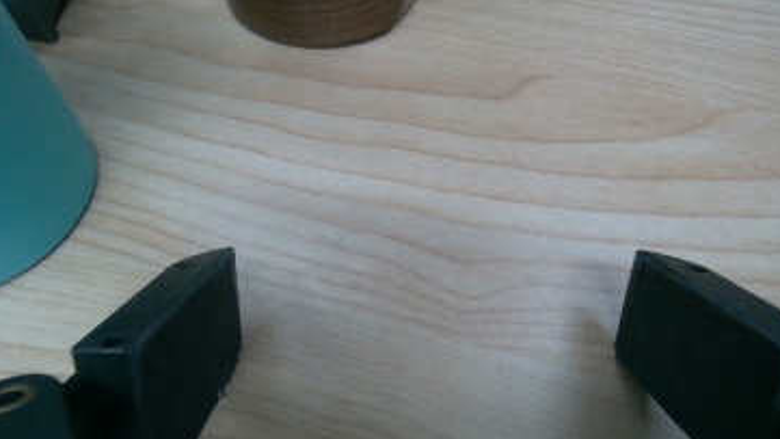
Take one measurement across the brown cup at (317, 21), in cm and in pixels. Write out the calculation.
Actual size ≈ 4.7 cm
Edge pixels: (243, 21), (394, 21)
Apparent size = 394 − 243 = 151 px
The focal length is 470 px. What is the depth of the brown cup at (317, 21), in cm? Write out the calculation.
Distance = focal length × actual size / apparent size = 470 × 4.7 / 151 = 14.6 cm
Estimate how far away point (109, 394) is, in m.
0.06
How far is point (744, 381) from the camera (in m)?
0.06
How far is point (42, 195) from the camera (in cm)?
10.5
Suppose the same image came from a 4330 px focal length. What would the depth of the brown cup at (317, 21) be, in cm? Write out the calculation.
Distance = focal length × actual size / apparent size = 4330 × 4.7 / 151 = 134.8 cm
